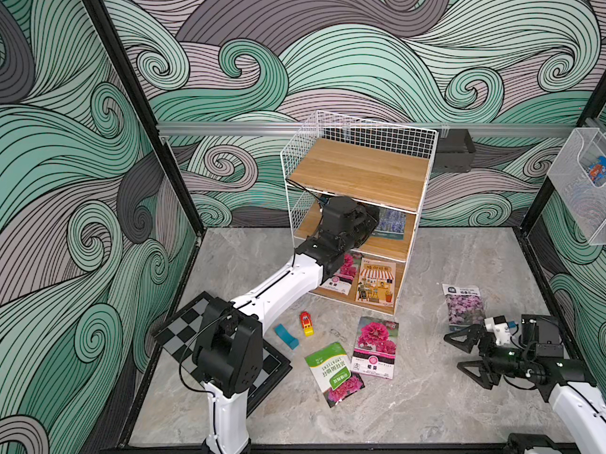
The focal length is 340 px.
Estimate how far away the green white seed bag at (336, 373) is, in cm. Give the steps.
True size ~ 14.8 cm
Endpoints: (323, 348), (348, 398)
Size in pixels = sqrt((348 - 323)**2 + (398 - 348)**2) = 56 px
Distance from the camera = focal length * true size / size in pixels = 340 * 14.8 / 56 = 89.9 cm
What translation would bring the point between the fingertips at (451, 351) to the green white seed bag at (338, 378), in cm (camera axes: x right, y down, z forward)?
-26.5, 9.4, 8.6
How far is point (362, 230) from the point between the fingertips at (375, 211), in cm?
12.1
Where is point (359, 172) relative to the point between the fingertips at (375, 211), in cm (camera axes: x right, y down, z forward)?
-4.3, -8.0, -8.0
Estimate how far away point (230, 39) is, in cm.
82.3
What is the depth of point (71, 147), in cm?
70.1
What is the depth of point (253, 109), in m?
0.954
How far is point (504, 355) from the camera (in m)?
0.691
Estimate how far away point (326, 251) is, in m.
0.667
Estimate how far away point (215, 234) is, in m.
1.221
